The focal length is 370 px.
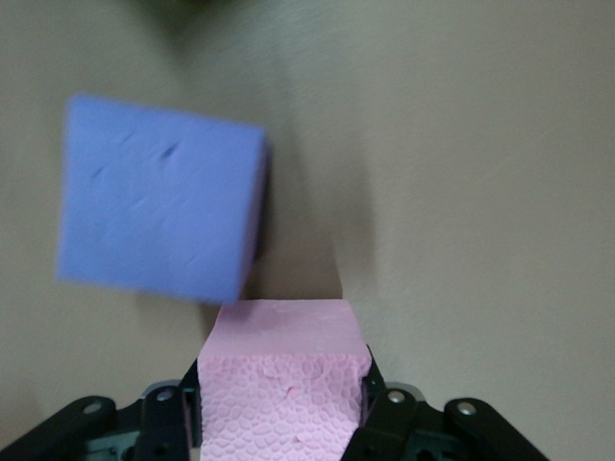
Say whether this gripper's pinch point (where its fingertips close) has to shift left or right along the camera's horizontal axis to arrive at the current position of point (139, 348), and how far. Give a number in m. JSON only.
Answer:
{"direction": "left", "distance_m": 0.077}

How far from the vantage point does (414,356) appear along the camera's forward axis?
0.655 ft

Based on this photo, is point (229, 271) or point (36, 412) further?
point (36, 412)

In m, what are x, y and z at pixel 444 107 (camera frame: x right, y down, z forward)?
(0.065, -0.062, 0.180)

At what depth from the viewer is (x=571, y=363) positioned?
206mm

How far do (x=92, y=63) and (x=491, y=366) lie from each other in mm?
252

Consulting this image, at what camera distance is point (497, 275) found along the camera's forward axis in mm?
195

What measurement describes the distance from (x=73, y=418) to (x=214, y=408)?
4.0 centimetres

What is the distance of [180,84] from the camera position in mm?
172

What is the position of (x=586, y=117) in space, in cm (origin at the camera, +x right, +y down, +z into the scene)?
(13.9, -5.9, 18.5)

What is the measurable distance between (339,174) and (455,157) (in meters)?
0.059

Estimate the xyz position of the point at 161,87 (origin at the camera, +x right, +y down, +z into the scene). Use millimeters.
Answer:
(-69, -68, 171)

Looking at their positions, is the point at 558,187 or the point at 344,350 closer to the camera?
the point at 344,350

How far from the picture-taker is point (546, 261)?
0.643 feet

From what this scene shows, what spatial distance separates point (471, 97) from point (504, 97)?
17mm

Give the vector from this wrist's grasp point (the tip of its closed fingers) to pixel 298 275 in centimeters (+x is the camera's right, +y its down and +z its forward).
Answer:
(0.4, -4.2, 2.5)

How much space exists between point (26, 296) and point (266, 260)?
0.394 feet

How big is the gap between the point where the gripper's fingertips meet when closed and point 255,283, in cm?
4.8

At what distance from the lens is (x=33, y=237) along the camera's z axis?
0.586ft

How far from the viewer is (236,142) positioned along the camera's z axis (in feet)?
0.381

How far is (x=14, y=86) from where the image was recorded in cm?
16.8

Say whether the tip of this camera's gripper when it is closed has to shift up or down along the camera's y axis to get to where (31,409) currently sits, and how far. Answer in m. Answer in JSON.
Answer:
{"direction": "down", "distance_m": 0.029}

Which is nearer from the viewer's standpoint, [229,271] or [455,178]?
[229,271]

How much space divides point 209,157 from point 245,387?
7.5cm

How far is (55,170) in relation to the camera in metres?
0.174
